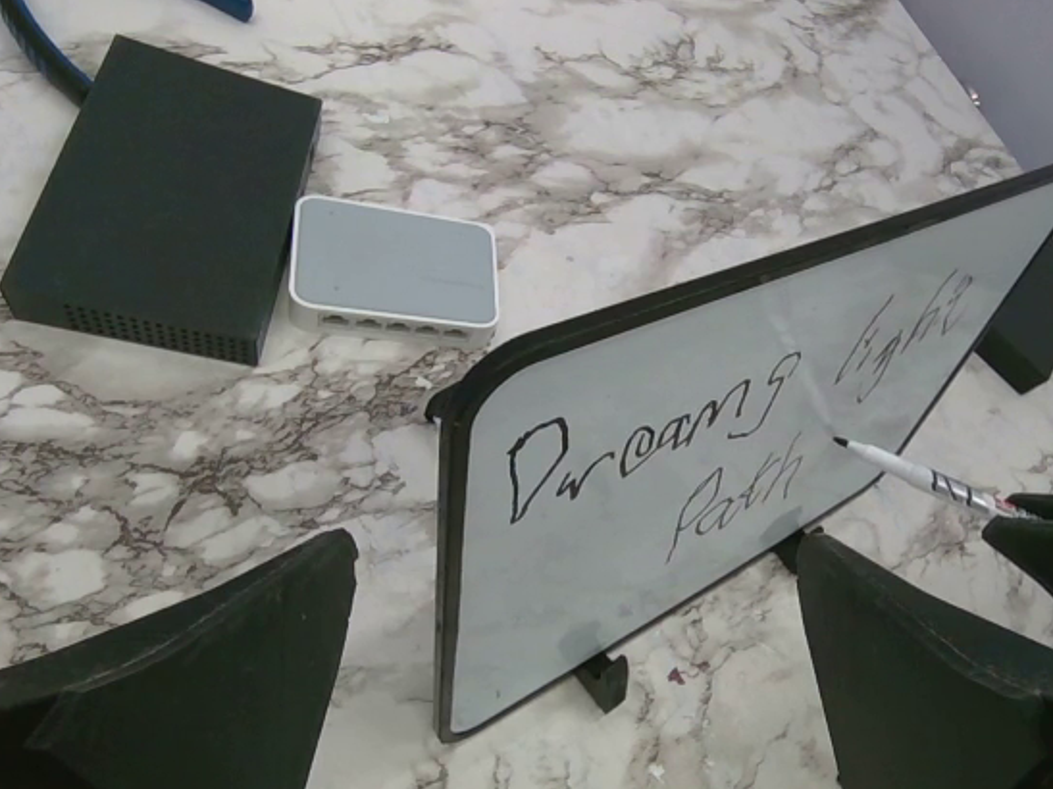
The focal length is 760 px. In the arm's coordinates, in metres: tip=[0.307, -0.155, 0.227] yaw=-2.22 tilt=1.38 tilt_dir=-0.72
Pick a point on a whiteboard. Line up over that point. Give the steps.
Whiteboard: pixel (638, 445)
Spot straight below the gripper: (451, 678)
Error right in the image ≈ 0.033 m
Error up in the image ≈ 0.053 m
Image right, in the arm's axes = (cos(yaw), sin(yaw)) = (cos(-2.22), sin(-2.22)) = (-0.605, -0.797)
Image up, in the arm's axes = (-sin(yaw), cos(yaw)) = (0.797, -0.605)
Move = error right × image right + error up × image up = 0.033 × (-0.605, -0.797) + 0.053 × (0.797, -0.605) = (0.022, -0.058) m
New position = tip + move = (0.307, -0.155) + (0.022, -0.058) = (0.329, -0.213) m
Length of the move = √(0.022² + (-0.058)²) = 0.062 m
Lined up before the move (within 0.02 m)? 0.062 ≥ 0.02, so no
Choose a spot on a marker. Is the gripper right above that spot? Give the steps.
Marker: pixel (913, 474)
Spot straight below the gripper: (451, 678)
Error right in the image ≈ 0.181 m
Error up in the image ≈ 0.092 m
Image right, in the arm's axes = (cos(yaw), sin(yaw)) = (cos(-2.22), sin(-2.22)) = (-0.605, -0.797)
Image up, in the arm's axes = (-sin(yaw), cos(yaw)) = (0.797, -0.605)
Move = error right × image right + error up × image up = 0.181 × (-0.605, -0.797) + 0.092 × (0.797, -0.605) = (-0.036, -0.200) m
New position = tip + move = (0.307, -0.155) + (-0.036, -0.200) = (0.271, -0.355) m
Length of the move = √((-0.036)² + (-0.200)²) = 0.203 m
Lined up (within 0.02 m)? 0.203 ≥ 0.02, so no
